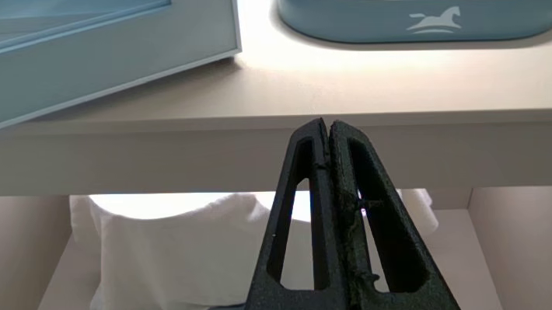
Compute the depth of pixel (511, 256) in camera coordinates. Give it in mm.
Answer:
Estimated at 804 mm.
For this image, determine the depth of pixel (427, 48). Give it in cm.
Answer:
Roughly 54.0 cm.
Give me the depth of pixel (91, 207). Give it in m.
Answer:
0.774 m, roughly.
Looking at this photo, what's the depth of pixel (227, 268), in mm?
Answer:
Estimated at 756 mm.
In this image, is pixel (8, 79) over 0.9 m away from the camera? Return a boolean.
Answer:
false
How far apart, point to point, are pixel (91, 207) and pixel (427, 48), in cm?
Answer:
About 53.5 cm, straight-line.
